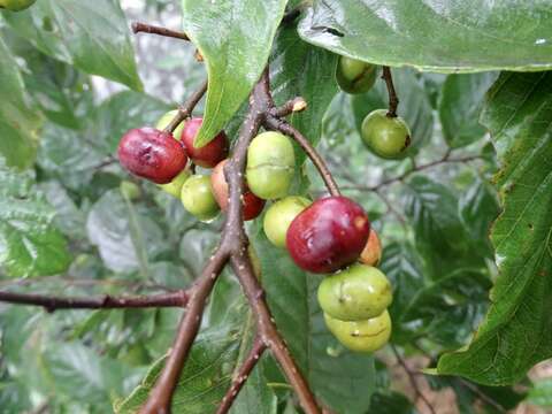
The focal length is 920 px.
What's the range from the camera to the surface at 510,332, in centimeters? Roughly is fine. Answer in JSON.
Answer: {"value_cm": 18}
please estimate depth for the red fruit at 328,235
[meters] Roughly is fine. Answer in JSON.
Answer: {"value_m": 0.16}
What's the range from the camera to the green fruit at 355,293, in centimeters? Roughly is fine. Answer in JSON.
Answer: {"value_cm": 17}
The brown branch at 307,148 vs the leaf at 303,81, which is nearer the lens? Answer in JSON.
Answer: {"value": "brown branch"}
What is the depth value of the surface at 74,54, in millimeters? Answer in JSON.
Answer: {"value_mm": 255}
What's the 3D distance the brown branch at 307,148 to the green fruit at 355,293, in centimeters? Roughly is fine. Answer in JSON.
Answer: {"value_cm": 3}
